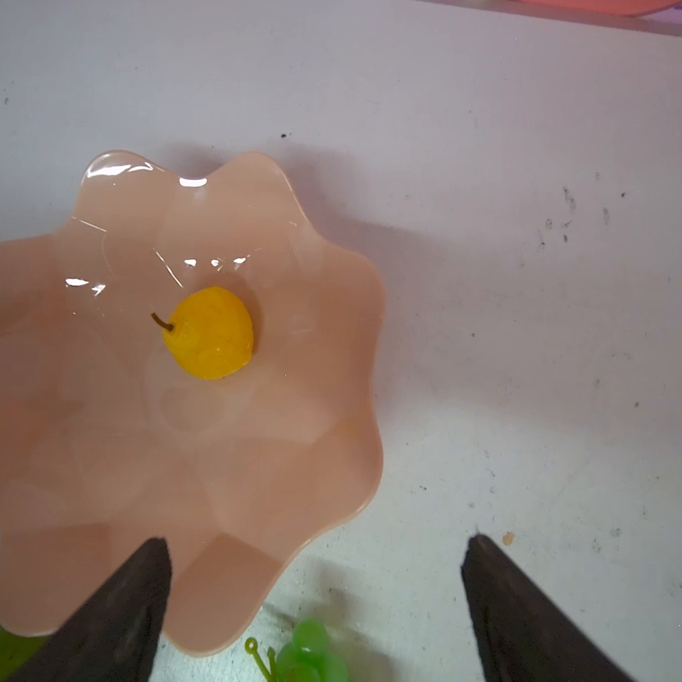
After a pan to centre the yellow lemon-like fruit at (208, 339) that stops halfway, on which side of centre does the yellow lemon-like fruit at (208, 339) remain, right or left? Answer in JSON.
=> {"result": "left"}
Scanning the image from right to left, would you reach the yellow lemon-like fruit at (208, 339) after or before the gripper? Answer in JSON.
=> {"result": "after"}
